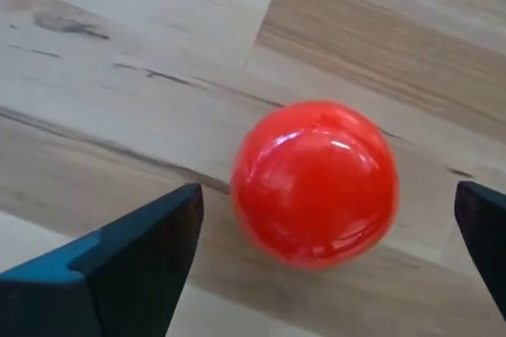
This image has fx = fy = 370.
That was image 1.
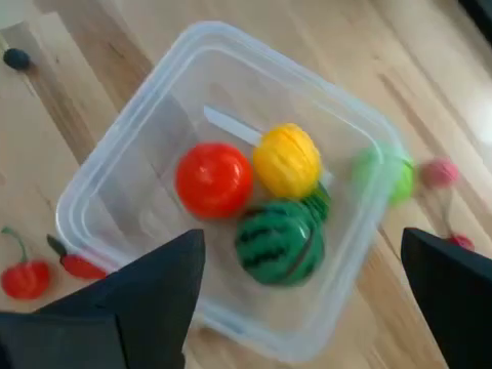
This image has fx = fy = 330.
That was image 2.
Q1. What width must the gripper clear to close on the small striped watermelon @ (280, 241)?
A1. 2.3 inches

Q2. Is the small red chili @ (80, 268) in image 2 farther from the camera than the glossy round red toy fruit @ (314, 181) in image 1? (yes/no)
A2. Yes

